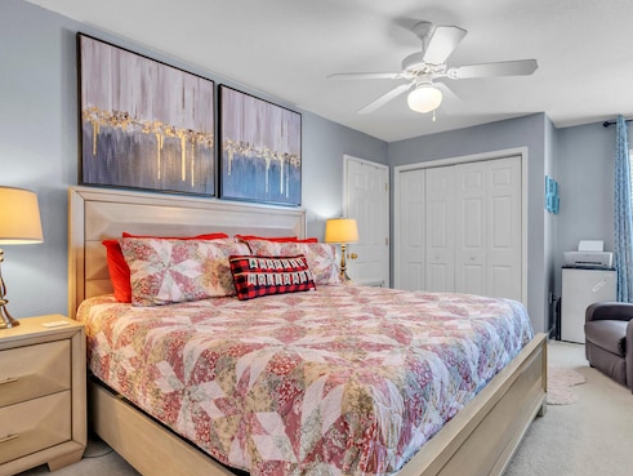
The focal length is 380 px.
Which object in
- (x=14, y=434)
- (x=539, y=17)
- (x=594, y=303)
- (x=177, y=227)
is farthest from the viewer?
(x=594, y=303)

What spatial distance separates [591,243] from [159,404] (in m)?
4.61

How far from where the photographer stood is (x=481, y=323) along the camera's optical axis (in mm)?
1731

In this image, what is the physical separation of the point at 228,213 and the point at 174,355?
186 centimetres

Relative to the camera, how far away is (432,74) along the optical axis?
8.59 feet

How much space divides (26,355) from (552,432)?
9.24 feet

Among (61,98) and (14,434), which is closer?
(14,434)

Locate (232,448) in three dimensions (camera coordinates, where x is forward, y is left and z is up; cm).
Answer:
(123, 27, -68)

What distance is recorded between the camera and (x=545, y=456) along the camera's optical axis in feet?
6.13

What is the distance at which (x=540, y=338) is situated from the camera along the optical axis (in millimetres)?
2311

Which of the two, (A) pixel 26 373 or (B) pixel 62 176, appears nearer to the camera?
(A) pixel 26 373

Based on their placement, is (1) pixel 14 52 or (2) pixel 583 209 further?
(2) pixel 583 209

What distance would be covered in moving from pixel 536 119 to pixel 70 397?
15.1 ft

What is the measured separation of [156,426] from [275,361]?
0.83m

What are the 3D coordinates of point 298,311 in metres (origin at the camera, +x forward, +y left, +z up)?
(2.05, 0.09, -0.40)

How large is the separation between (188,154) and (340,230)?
1.60 metres

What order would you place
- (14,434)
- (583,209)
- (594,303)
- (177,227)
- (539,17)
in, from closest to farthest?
(14,434) < (539,17) < (177,227) < (594,303) < (583,209)

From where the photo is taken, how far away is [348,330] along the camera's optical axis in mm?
1565

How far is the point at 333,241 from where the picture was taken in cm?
398

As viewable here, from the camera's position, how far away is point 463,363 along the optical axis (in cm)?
140

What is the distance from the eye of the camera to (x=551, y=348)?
3.83 meters

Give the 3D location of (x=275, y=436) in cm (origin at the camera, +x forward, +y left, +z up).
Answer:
(107, 11, -56)

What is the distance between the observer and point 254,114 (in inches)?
140
